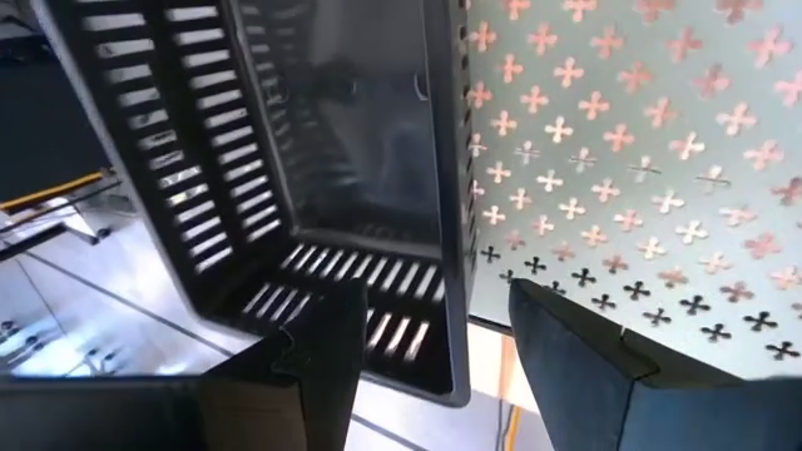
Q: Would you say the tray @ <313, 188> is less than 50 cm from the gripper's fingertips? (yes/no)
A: yes
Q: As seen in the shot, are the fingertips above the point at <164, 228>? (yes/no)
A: no
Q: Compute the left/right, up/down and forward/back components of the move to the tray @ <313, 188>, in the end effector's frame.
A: left 9.0 cm, down 3.2 cm and forward 25.1 cm
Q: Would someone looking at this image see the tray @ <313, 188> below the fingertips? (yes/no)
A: no
